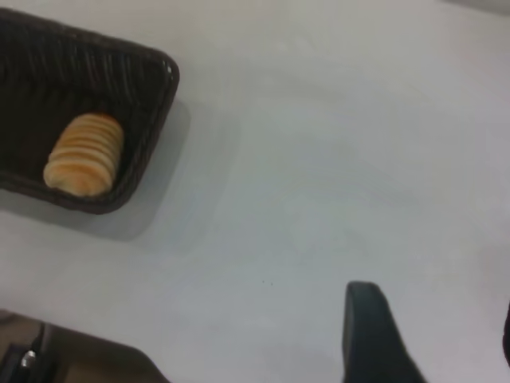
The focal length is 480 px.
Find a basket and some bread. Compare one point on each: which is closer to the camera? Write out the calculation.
Basket: at (104, 80), depth ≈ 59.2 cm
Bread: at (84, 153), depth ≈ 48.5 cm
Compare the depths: 48.5 < 59.2
Answer: bread
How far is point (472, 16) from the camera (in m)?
0.703
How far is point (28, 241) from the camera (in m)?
0.559
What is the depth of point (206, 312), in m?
0.529
